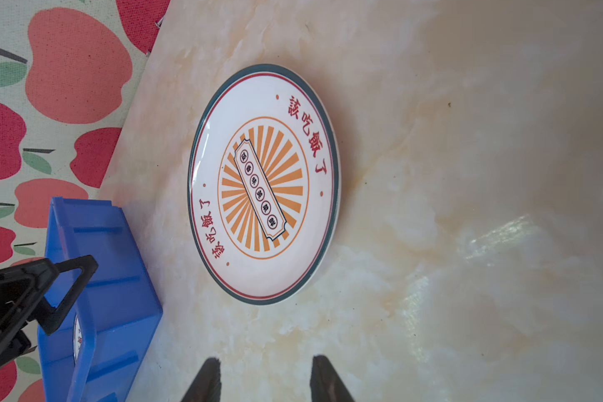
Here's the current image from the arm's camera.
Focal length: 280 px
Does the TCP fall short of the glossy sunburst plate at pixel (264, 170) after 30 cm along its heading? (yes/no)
No.
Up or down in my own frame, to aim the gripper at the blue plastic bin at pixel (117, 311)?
down
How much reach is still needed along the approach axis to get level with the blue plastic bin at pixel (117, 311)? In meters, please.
0.200
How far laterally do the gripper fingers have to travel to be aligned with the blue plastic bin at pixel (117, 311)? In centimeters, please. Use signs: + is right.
-18.1
